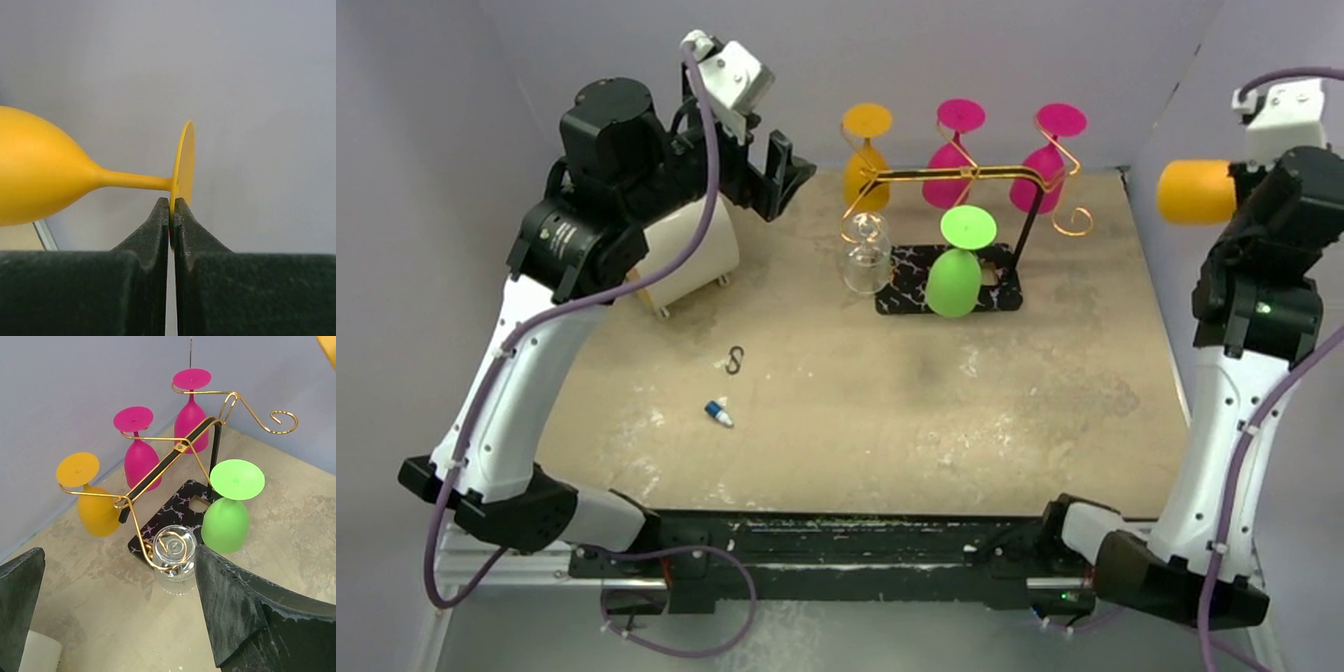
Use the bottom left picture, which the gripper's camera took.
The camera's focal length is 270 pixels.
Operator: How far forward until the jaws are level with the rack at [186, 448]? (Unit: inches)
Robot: 11.5
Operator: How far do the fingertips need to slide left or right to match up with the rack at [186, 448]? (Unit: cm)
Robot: right 9.8
